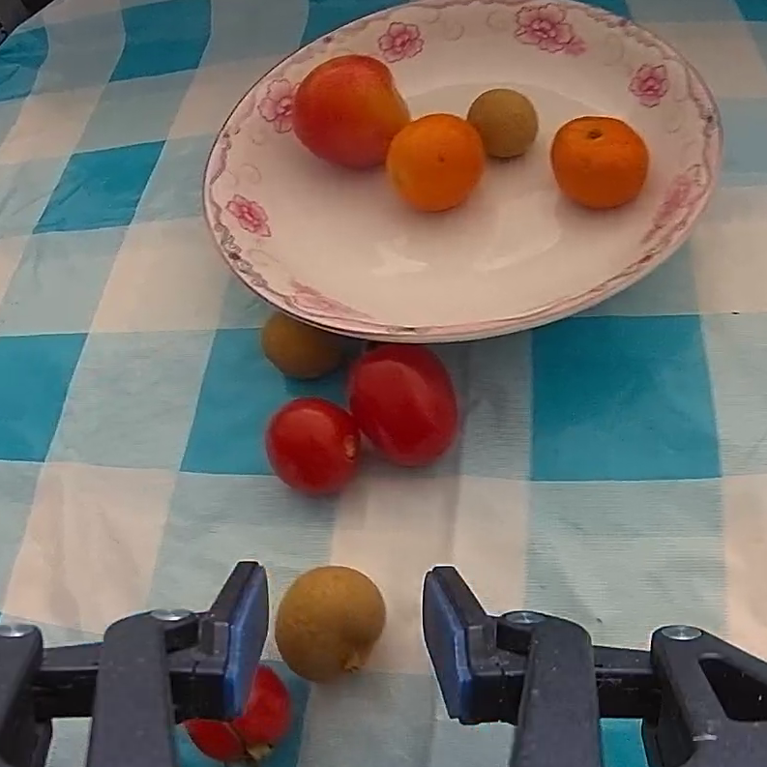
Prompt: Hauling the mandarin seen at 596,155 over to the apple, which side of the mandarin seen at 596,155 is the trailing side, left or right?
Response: right

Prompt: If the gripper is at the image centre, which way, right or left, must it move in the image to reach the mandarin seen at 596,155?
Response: right

